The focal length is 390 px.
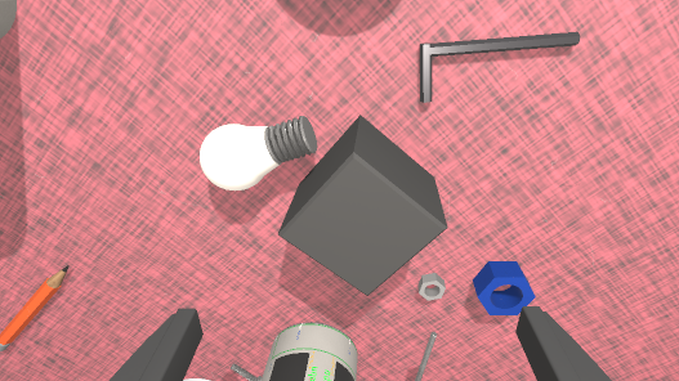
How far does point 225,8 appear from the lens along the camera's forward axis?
0.16m

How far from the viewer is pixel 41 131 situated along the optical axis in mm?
195

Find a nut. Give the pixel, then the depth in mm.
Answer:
(434, 291), 214 mm

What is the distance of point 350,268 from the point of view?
0.515ft

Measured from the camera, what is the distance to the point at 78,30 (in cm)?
17.1

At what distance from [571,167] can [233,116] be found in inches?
6.22

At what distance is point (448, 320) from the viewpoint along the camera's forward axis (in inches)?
8.92

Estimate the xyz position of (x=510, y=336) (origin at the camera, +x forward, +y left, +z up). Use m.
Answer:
(0.228, -0.102, -0.088)

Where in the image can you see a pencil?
(30, 311)

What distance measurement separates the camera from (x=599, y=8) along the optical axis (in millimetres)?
145

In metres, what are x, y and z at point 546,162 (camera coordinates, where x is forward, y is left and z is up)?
(0.176, -0.097, 0.013)

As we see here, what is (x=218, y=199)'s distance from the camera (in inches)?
8.00

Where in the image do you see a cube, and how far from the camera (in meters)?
[365, 208], 0.144 meters

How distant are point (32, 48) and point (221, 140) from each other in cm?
9.5

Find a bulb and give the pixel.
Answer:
(253,151)

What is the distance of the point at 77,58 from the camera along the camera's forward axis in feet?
0.58

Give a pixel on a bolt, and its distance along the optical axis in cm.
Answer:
(247, 375), 25.9 cm

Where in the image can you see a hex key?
(484, 46)

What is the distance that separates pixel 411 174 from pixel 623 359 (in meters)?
0.19
